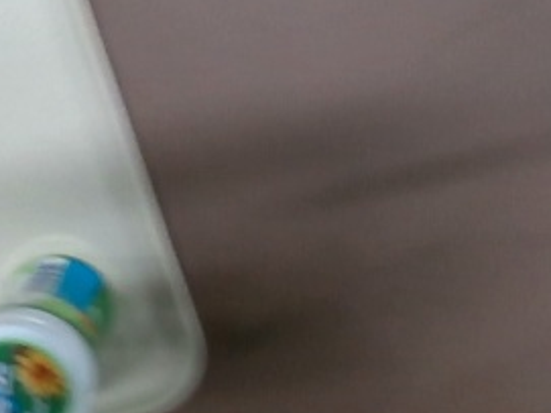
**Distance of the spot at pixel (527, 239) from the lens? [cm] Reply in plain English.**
The estimated depth of the spot at pixel (527, 239) from the camera is 36.9 cm.

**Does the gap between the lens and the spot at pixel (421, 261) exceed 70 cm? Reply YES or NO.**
NO.

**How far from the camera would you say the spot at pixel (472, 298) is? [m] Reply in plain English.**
The spot at pixel (472, 298) has a depth from the camera of 0.376 m.

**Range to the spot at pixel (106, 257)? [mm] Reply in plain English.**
The estimated depth of the spot at pixel (106, 257) from the camera is 358 mm.

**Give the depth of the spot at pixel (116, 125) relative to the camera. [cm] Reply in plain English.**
The depth of the spot at pixel (116, 125) is 34.2 cm.

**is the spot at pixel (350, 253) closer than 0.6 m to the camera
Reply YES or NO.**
YES.

